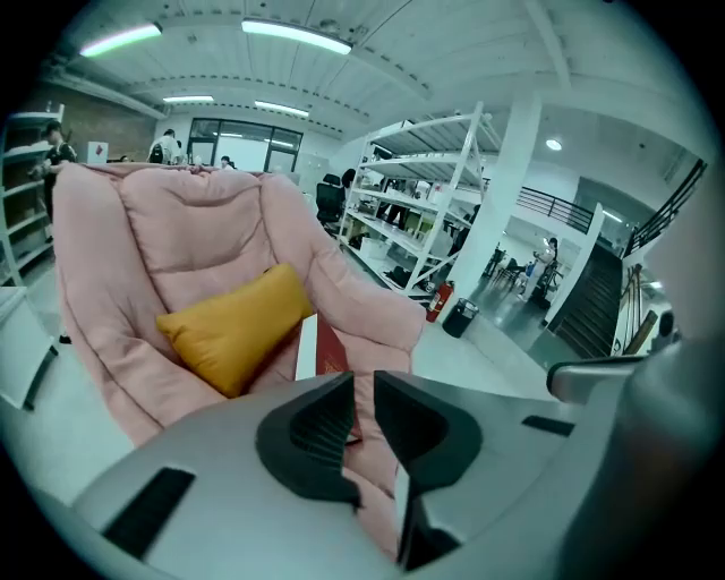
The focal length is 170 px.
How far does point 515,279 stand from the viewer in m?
3.771

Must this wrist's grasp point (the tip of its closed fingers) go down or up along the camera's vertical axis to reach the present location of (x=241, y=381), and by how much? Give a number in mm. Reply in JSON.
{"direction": "down", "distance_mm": 105}

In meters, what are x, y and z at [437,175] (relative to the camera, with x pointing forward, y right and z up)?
(1.619, 0.840, 1.289)

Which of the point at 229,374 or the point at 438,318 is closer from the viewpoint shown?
the point at 229,374

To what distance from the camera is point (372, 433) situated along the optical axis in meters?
0.309

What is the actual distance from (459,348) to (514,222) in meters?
5.551

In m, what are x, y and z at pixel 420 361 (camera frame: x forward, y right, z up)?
(1.174, 0.428, -0.539)

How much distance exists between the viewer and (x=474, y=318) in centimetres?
153.7

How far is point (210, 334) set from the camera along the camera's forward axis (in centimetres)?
20.2

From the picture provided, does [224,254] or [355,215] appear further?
[355,215]

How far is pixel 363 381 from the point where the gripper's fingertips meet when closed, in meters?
0.382

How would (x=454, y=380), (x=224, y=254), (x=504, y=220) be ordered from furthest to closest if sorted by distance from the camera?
1. (x=504, y=220)
2. (x=454, y=380)
3. (x=224, y=254)

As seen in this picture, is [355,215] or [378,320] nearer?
[378,320]

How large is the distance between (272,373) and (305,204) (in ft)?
1.696

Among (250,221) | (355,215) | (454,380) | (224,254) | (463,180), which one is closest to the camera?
(224,254)

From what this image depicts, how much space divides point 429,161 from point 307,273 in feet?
5.192

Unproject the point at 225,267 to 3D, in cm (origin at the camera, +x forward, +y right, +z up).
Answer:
(34.9, -33.4, 5.3)

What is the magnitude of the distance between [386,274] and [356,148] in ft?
14.209

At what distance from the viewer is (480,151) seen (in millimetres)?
1300

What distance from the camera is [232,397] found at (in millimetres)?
215

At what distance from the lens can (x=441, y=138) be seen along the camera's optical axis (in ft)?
4.785

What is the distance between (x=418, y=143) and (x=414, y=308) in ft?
7.986

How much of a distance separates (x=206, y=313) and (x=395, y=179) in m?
3.327

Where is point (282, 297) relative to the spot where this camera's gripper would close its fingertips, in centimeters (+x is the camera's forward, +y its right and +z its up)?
(25.8, -19.1, 3.5)

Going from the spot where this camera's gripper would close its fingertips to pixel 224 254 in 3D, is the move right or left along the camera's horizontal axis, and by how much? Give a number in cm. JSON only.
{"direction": "left", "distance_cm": 33.9}

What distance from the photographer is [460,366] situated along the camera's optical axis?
1214 millimetres

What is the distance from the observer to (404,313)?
508 millimetres
